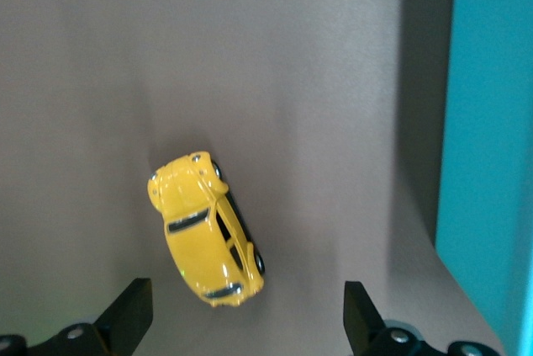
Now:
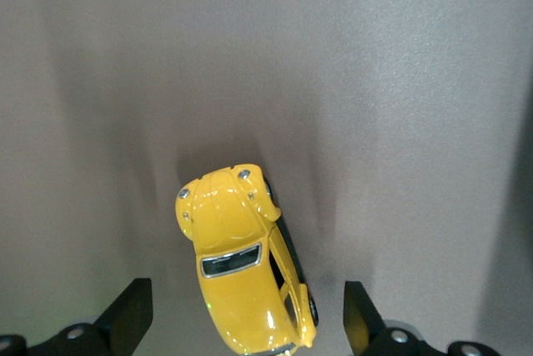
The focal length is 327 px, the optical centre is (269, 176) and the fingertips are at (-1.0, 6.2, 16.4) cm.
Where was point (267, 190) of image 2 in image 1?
[215, 169]
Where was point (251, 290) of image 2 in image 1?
[203, 240]
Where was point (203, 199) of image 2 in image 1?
[167, 180]
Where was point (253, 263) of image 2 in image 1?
[204, 221]
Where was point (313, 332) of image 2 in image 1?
[260, 281]
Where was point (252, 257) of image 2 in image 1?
[203, 217]
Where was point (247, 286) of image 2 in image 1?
[200, 238]
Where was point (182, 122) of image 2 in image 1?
[150, 125]
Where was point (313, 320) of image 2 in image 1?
[259, 269]
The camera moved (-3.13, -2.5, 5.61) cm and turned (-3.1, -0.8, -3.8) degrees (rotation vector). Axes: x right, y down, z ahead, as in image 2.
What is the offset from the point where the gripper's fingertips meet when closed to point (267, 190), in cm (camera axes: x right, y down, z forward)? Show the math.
In image 1: (215, 169)
Lens distortion: small
Without the rotation = (215, 169) rotated by (3.1, 0.8, 3.8) degrees = (221, 148)
Disparity in x = 221 - 267 = -46 px
Pixels from centre = 221 - 269 = -48 px
Depth = (focal length * move right - pixels from centre * move ahead) / disparity = (327 * (-3.13) - (-48) * 5.61) / (-46) = (-1023.51 - (-269.28)) / (-46) = -754.23 / (-46) = 16.4 cm
Right of the camera = (x - centre x) * depth / focal length = (267 - 269) * 16.4 / 327 = -0.1 cm
Down from the camera = (y - centre y) * depth / focal length = (190 - 176) * 16.4 / 327 = 0.7 cm
Offset = (right, down, depth) - fingertips = (-0.1, 0.7, 16.4) - (-1.0, 6.2, 16.4) = (0.9, -5.5, 0.0) cm
Between the fingers? no
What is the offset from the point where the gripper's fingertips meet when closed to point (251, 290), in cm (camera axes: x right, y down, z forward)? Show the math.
In image 1: (203, 240)
Lens distortion: small
Without the rotation = (203, 240) rotated by (3.1, 0.8, 3.8) degrees = (205, 217)
Disparity in y = 217 - 290 = -73 px
Pixels from centre = 217 - 176 = 41 px
Depth = (focal length * move down - pixels from centre * move ahead) / disparity = (327 * (-2.5) - 41 * 5.61) / (-73) = (-817.5 - 230.01) / (-73) = -1047.51 / (-73) = 14.3 cm
Right of the camera = (x - centre x) * depth / focal length = (251 - 269) * 14.3 / 327 = -0.8 cm
Down from the camera = (y - centre y) * depth / focal length = (290 - 176) * 14.3 / 327 = 5.0 cm
Offset = (right, down, depth) - fingertips = (-0.8, 5.0, 14.3) - (-1.0, 6.2, 16.4) = (0.2, -1.2, -2.1) cm
Between the fingers? maybe
